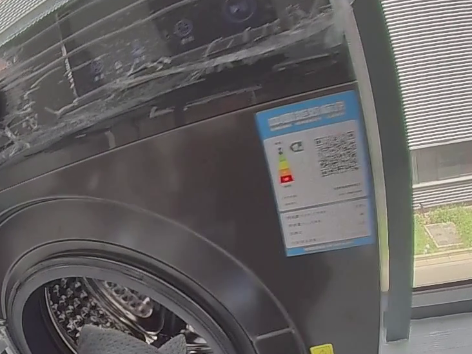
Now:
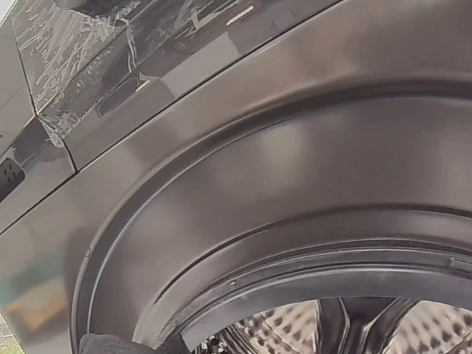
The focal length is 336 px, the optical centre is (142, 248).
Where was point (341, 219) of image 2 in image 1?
[82, 245]
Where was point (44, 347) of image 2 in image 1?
out of view
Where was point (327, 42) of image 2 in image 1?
[67, 180]
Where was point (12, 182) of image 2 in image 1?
out of view
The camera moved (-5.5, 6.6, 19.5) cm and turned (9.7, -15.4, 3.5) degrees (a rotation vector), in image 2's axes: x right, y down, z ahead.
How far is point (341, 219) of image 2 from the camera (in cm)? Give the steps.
Match in image 1: (82, 245)
Lens distortion: too large to triangulate
Estimated depth ≈ 13.3 cm
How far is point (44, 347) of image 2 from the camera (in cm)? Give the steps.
Match in image 1: out of view, so can't triangulate
Estimated depth ≈ 30.8 cm
